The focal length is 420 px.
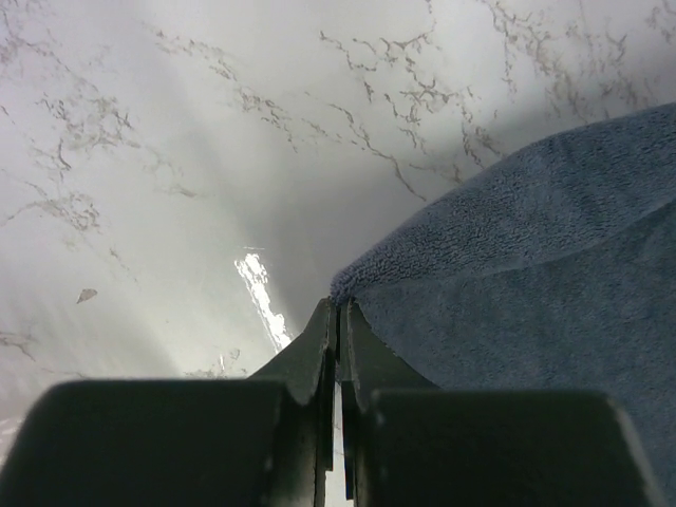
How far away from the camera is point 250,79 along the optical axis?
0.201 metres

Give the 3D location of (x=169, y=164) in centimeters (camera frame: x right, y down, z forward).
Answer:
(-8.7, -4.5, 20.5)

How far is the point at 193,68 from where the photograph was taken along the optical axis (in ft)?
0.647

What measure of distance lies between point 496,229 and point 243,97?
0.135 metres

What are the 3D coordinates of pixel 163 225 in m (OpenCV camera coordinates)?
(-0.093, -0.015, 0.211)

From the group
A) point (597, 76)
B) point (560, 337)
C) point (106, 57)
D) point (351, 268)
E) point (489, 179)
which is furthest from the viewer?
point (560, 337)

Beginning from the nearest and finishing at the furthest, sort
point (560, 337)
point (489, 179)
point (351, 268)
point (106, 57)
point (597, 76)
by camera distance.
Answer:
point (351, 268) < point (489, 179) < point (106, 57) < point (597, 76) < point (560, 337)

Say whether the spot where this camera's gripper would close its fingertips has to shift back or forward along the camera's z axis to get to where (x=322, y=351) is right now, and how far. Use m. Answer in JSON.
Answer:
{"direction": "back", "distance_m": 0.055}

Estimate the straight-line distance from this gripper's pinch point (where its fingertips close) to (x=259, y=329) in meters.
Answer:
0.094

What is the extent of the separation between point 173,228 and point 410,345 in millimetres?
138

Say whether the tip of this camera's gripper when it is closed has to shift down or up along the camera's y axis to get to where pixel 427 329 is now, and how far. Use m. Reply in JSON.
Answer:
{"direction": "down", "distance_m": 0.021}

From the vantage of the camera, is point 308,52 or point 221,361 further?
point 221,361

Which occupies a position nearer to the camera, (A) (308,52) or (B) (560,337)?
(A) (308,52)

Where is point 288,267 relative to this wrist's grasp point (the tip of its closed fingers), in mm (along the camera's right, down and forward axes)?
(-28, -12, 73)

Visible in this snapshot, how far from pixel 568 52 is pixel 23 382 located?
1.112 feet

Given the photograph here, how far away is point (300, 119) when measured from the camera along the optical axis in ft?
0.681

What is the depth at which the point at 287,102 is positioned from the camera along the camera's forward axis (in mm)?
205

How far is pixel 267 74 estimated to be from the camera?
20.1 cm

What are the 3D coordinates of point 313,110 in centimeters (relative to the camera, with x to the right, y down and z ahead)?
(-1.5, -7.2, 20.7)

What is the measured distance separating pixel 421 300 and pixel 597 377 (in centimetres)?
12.5

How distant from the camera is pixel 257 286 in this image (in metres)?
0.223

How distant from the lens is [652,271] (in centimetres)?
23.3

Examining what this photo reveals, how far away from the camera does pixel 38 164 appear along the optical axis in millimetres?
199

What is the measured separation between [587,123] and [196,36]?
8.15 inches

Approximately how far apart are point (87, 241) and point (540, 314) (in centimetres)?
24.7

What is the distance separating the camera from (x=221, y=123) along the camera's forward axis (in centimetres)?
20.4

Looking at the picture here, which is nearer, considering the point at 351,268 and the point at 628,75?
the point at 351,268
